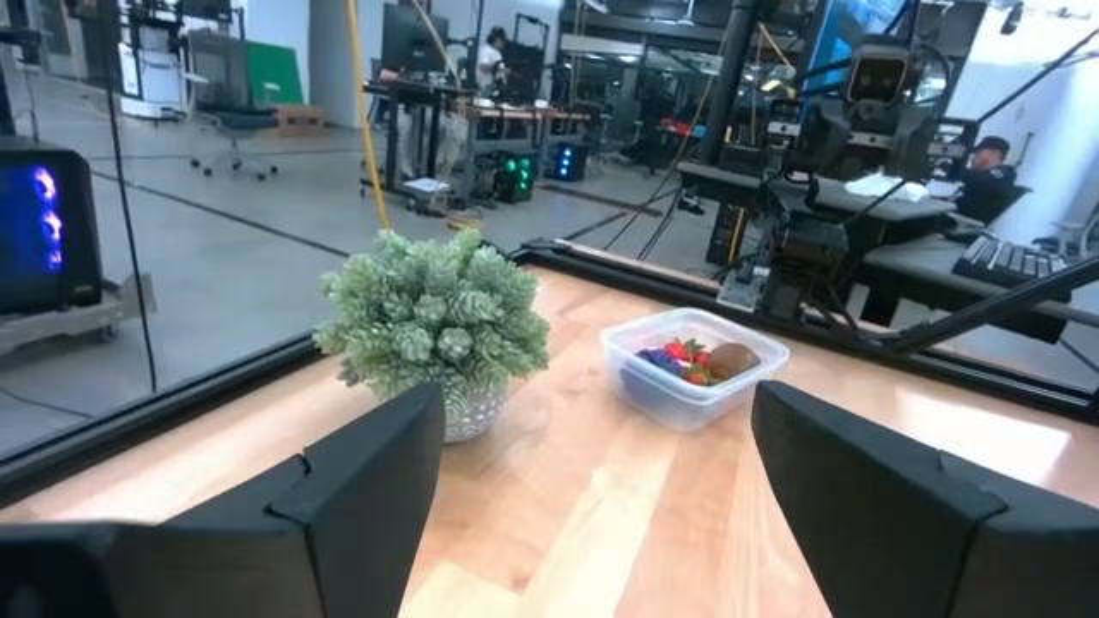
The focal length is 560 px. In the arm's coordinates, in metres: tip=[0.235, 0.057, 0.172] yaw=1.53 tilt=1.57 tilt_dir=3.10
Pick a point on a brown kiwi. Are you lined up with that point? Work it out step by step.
Brown kiwi: pixel (734, 359)
Spot straight below the gripper: below the image
Offset right in the image ~ 0.180 m
Offset up in the image ~ 0.379 m
Image right, in the arm's axes = (cos(yaw), sin(yaw)) = (cos(1.53), sin(1.53)) = (0.041, 0.999)
Image up, in the arm's axes = (-sin(yaw), cos(yaw)) = (-0.999, 0.041)
Move = offset right * image right + offset up * image up = 0.180 * (0.041, 0.999) + 0.379 * (-0.999, 0.041) = (-0.371, 0.195) m
New position = tip + move = (0.235, 0.057) + (-0.371, 0.195) = (-0.136, 0.252) m
Distance to move = sqrt((-0.371)**2 + 0.195**2) = 0.419 m
Lined up (within 0.02 m)? 0.419 >= 0.02, so no
